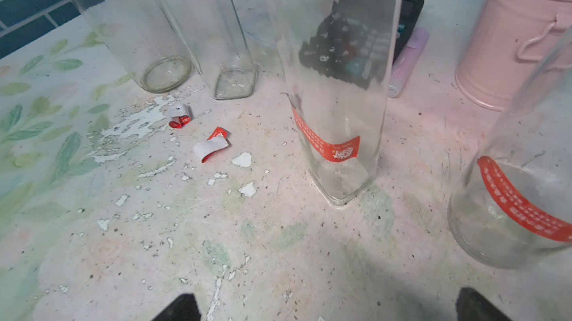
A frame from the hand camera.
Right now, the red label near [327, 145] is 10.0 cm from the gripper tips.
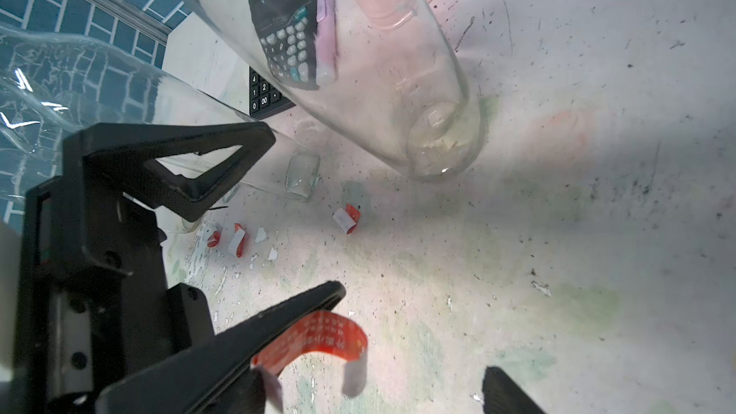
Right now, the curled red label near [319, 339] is 2.6 cm from the gripper tips.
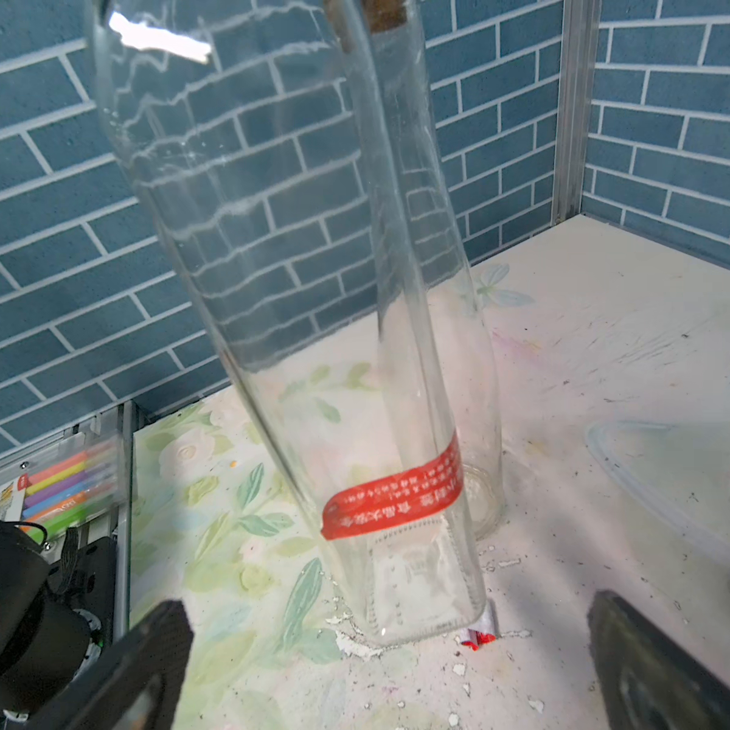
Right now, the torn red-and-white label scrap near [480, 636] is 23.1 cm from the gripper tips.
